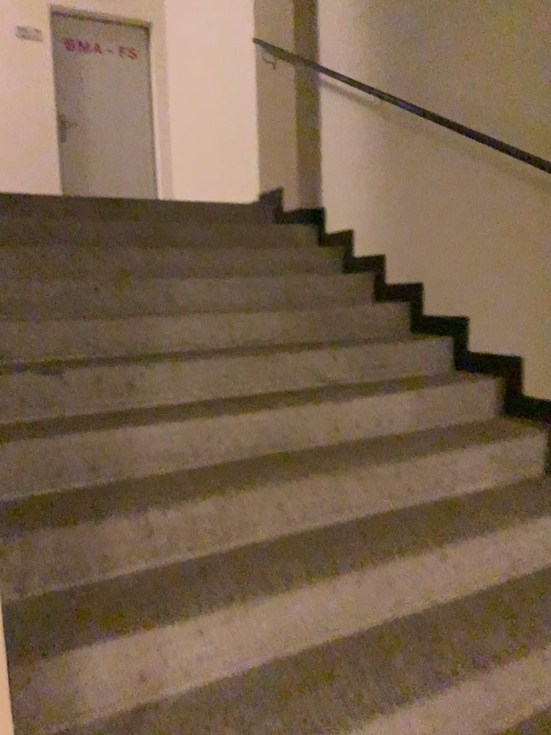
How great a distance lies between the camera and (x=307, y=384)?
7.92 feet

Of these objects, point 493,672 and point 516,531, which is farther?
point 516,531

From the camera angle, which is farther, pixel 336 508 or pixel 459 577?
pixel 336 508

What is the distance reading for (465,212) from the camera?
8.98 ft

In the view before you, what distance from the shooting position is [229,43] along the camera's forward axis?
453cm

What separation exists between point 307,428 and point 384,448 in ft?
0.98

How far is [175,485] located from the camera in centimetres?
183

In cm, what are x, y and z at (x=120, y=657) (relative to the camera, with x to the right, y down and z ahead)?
(-33, 64, 133)

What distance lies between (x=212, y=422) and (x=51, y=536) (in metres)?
0.67

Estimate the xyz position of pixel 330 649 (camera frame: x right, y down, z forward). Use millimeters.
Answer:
(134, 694, 1471)

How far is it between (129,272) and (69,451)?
126 cm

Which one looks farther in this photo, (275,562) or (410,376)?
(410,376)

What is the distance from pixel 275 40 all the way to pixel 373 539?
322 cm

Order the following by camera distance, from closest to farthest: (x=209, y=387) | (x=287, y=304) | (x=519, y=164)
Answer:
(x=209, y=387), (x=519, y=164), (x=287, y=304)

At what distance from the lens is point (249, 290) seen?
3.04m

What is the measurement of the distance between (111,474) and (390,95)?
2.42 m

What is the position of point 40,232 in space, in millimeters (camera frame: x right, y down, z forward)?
(-1144, -620, 2996)

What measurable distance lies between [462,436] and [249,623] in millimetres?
1186

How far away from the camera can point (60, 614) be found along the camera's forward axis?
4.68 ft

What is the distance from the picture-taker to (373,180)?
132 inches

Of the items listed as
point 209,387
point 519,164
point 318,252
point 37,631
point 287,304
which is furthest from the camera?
point 318,252

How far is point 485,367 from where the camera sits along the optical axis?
8.76ft

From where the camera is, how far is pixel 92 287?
272 centimetres
